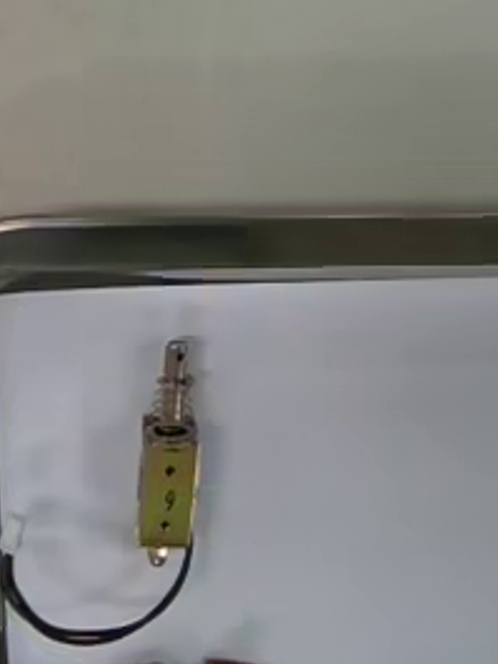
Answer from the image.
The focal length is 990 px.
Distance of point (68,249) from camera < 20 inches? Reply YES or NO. YES
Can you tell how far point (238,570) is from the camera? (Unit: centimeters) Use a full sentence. Relative to the camera, point (238,570) sits at a depth of 27.4 centimeters.
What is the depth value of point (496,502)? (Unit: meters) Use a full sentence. The depth of point (496,502) is 0.280 meters.
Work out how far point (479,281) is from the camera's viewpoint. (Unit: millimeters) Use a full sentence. Measured from the camera, point (479,281) is 256 millimeters away.
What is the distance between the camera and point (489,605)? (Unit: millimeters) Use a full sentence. In camera coordinates, point (489,605) has a depth of 292 millimeters.
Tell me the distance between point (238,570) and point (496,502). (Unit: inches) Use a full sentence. As the crow flies, point (238,570) to point (496,502) is 2.9 inches.
